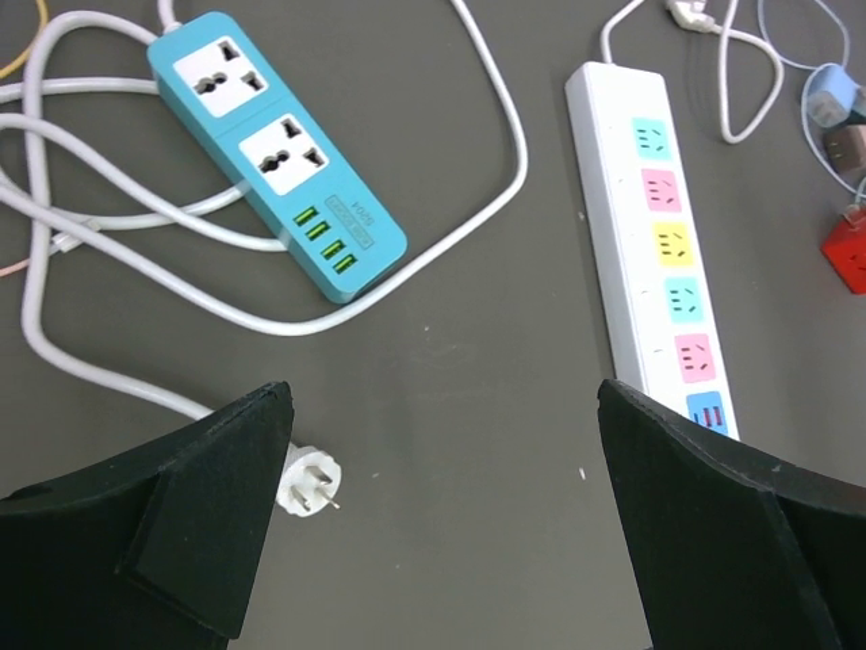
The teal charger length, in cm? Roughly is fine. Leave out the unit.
16
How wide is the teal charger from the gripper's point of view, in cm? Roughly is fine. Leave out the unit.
5
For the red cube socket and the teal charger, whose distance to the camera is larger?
red cube socket
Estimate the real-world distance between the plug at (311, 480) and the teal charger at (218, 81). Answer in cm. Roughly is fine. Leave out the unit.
21
